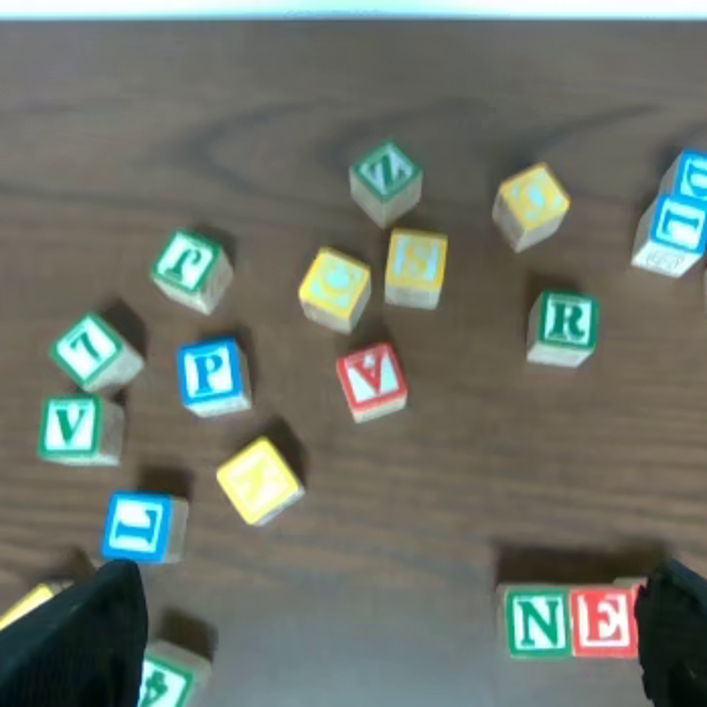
Question: Suppose this picture is shown in an ordinary, unmirrored preview. Does the yellow-topped cube at column 256, row 479 appear on the right or left side of the green-topped cube at column 383, row 173?
Answer: left

Question: Turn this picture upside down. Is the yellow-topped cube at column 256, row 479 then on the left or right of the green-topped cube at column 383, row 173?
Answer: right

Question: A horizontal line sweeps down the photo from the top edge. Which of the yellow-edged cube at column 333, row 290 or the green-topped cube at column 383, row 173 does it touch first?
Answer: the green-topped cube

